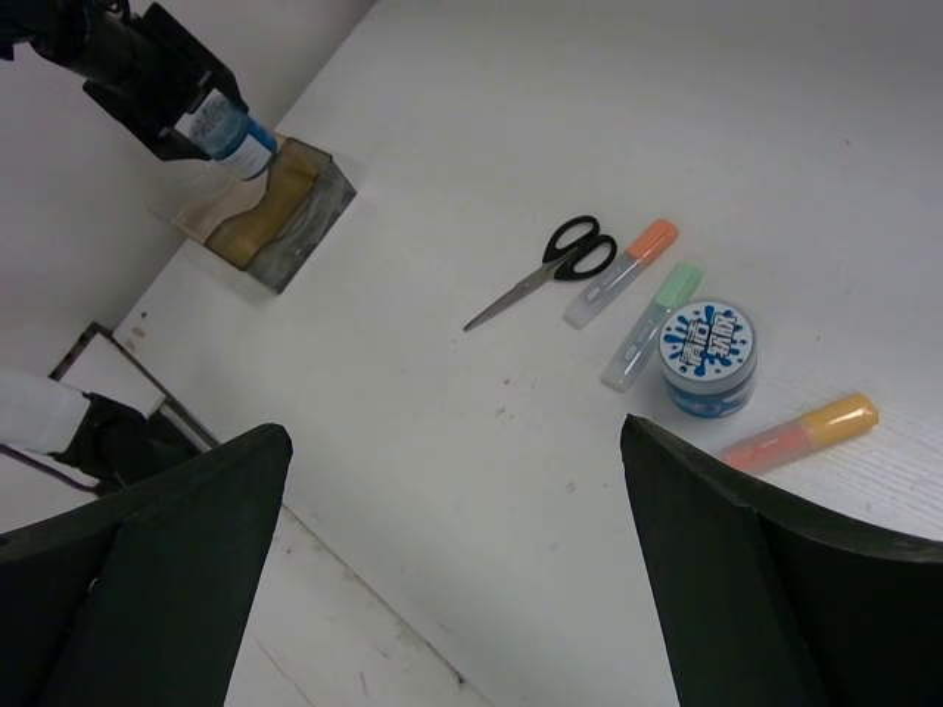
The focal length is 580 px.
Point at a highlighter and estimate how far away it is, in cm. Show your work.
Position in the image: (849, 416)
Endpoints: (791, 420), (805, 455)
Size in pixels = √((805 - 791)² + (455 - 420)²) = 38 px
Physical size ≈ 2.4 cm
Depth = focal length × physical size / size in pixels = 580 × 2.4 / 38 = 36.6 cm
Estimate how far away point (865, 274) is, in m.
0.426
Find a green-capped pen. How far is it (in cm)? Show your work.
Position in the image: (634, 354)
Endpoints: (610, 388), (693, 265)
Size in pixels = √((693 - 610)² + (388 - 265)²) = 148 px
Physical size ≈ 12.1 cm
Depth = focal length × physical size / size in pixels = 580 × 12.1 / 148 = 47.4 cm
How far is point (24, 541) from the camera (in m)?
0.076
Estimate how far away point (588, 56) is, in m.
0.624
